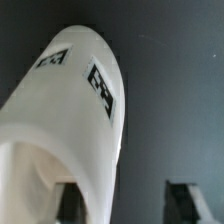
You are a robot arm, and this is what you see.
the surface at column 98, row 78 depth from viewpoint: 4.3 in
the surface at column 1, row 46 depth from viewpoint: 6.0 in
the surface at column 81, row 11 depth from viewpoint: 5.7 in
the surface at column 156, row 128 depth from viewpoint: 6.5 in
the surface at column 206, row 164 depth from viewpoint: 6.7 in
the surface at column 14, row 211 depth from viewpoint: 3.9 in
